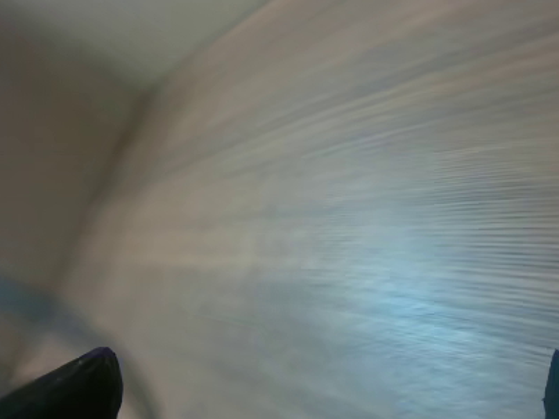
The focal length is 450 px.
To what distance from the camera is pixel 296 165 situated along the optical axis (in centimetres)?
38.4

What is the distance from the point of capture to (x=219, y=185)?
1.611ft

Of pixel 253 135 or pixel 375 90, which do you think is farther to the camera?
pixel 253 135

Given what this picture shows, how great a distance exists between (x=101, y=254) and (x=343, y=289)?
1.783ft

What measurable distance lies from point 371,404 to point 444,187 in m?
0.124

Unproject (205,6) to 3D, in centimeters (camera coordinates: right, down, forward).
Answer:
(-10.5, -29.9, 67.9)

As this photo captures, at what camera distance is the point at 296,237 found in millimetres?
341

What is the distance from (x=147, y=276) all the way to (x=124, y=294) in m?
0.059

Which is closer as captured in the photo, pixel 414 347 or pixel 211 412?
pixel 414 347

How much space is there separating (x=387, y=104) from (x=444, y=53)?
5.2 centimetres

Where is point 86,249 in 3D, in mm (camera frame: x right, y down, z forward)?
(-320, 66, 806)

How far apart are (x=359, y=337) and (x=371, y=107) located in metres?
0.172

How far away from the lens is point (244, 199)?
43.3 cm

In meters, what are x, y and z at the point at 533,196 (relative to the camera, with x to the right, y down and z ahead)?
(0.122, -0.006, 0.201)

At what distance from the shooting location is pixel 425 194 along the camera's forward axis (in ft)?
0.841

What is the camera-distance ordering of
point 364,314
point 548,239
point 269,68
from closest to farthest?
1. point 548,239
2. point 364,314
3. point 269,68

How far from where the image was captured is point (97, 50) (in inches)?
35.28

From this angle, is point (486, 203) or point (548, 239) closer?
point (548, 239)

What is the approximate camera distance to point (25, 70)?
88.5 cm

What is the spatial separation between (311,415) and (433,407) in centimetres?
8.2

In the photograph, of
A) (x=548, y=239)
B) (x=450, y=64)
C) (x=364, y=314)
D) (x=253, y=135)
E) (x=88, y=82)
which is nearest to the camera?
(x=548, y=239)

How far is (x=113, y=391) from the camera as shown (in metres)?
0.097

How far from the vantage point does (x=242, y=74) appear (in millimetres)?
579
